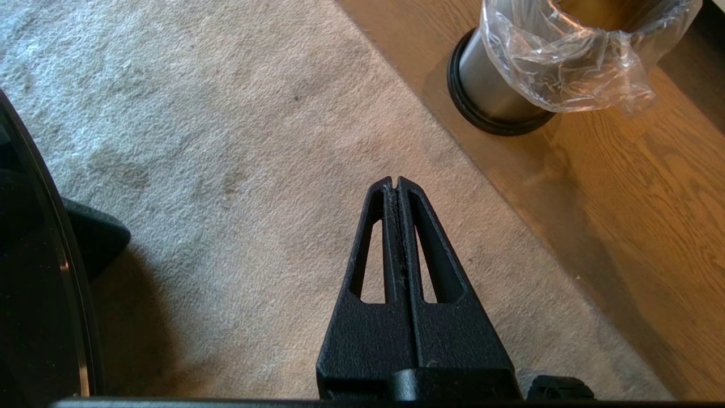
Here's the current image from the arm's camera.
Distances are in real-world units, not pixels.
From the point at (590, 283) to the point at (208, 123) it is 76.9 centimeters.
In camera coordinates, the point at (531, 295) has a depth of 67.8 centimeters.
Going straight from the point at (606, 168) to the point at (431, 40) covers 42.1 centimeters.
